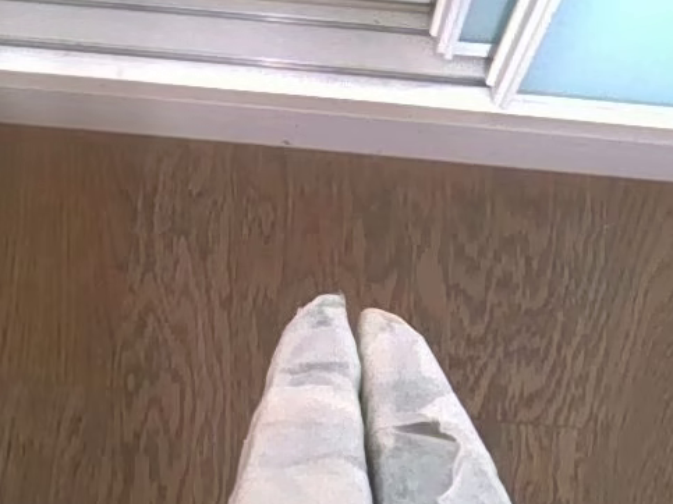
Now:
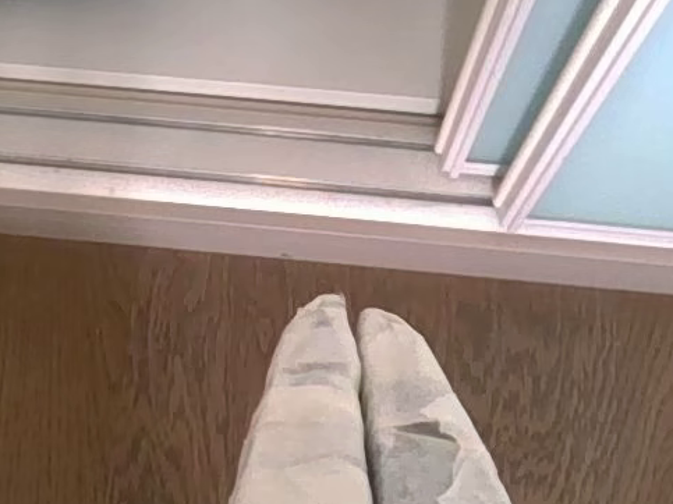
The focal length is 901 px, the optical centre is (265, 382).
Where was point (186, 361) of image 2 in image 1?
[190, 242]
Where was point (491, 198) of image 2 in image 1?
[483, 78]
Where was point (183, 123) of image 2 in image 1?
[187, 9]
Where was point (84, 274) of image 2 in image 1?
[92, 161]
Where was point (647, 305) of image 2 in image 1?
[635, 190]
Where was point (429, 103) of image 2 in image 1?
out of view
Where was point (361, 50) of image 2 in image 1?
out of view
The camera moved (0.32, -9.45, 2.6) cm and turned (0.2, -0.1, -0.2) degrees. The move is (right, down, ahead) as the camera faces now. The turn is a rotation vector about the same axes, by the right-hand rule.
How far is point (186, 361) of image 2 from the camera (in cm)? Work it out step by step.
Match in image 1: (190, 242)
Lens distortion: small
With the camera's turn undone = (190, 242) rotated by (-0.2, 0.1, 0.2) degrees = (192, 245)
Disparity in y = 245 - 361 = -116 px
Pixels from centre = 245 - 382 = -137 px
Depth = (focal length · move down - pixels from centre · move ahead) / disparity = (901 · (-9.45) - (-137) · 2.6) / (-116) = (-8514.45 - (-356.2)) / (-116) = -8158.25 / (-116) = 70.3 cm
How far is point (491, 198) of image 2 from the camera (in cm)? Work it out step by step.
Match in image 1: (483, 78)
Lens distortion: small
With the camera's turn undone = (483, 78) rotated by (-0.2, 0.1, 0.2) degrees = (485, 82)
Disparity in y = 82 - 198 = -116 px
Pixels from centre = 82 - 382 = -300 px
Depth = (focal length · move down - pixels from centre · move ahead) / disparity = (901 · (-9.45) - (-300) · 2.6) / (-116) = (-8514.45 - (-780)) / (-116) = -7734.45 / (-116) = 66.7 cm
